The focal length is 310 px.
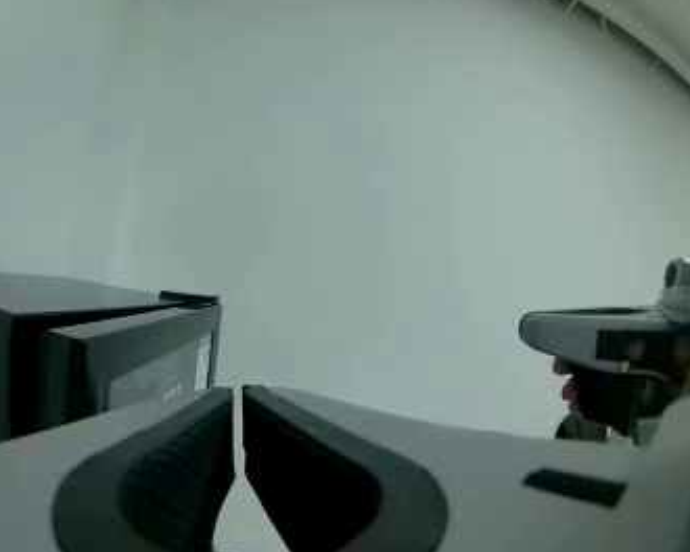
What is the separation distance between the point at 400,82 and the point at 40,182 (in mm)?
1180

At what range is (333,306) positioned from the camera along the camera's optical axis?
968mm

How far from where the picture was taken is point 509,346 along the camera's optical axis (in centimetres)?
118.0

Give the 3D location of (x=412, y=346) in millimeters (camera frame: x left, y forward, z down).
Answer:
(-218, 1054, 221)

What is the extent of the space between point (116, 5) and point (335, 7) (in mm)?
809

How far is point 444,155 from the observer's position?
1091 millimetres

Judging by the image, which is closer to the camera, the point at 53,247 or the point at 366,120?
the point at 53,247

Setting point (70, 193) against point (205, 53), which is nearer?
point (70, 193)

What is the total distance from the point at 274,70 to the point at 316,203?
485mm

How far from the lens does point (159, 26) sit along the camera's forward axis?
732 mm

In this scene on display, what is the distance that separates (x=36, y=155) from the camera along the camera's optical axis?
0.438 m

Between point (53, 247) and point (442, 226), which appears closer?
point (53, 247)

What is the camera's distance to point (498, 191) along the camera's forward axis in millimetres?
1163

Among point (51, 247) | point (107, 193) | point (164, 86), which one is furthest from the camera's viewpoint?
point (164, 86)

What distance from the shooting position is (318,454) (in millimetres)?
72

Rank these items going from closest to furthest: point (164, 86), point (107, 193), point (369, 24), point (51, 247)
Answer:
point (51, 247)
point (107, 193)
point (164, 86)
point (369, 24)

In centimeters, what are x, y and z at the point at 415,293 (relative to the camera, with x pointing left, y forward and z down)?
(-22.1, 105.2, 5.7)

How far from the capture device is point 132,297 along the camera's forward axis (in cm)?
40.7

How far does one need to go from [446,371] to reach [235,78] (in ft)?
3.916

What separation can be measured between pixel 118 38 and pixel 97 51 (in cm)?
15.3

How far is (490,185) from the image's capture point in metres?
1.151

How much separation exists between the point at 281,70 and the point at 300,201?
0.468m

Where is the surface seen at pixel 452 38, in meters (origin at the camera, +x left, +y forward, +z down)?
(-0.511, 1.129, -0.932)
